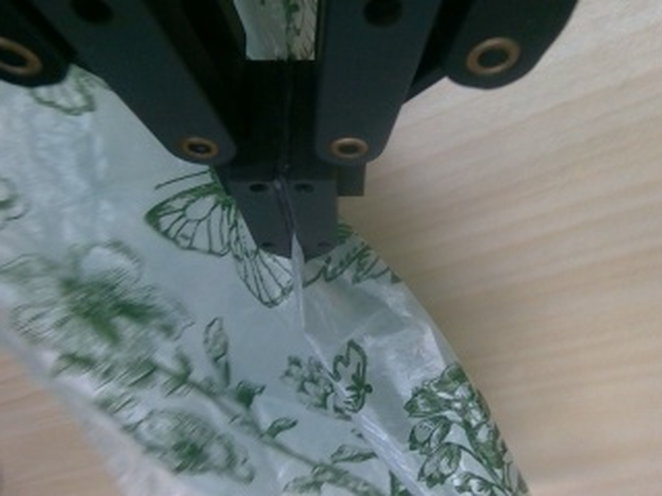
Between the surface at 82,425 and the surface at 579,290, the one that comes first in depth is the surface at 579,290.
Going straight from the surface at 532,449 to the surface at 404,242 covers 12 cm.
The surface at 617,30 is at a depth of 11 cm.
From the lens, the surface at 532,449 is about 19 cm away.
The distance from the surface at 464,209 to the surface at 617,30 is 6 cm.
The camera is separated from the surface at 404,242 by 15 cm.
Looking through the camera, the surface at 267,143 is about 8 cm away.
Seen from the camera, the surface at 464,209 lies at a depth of 14 cm.
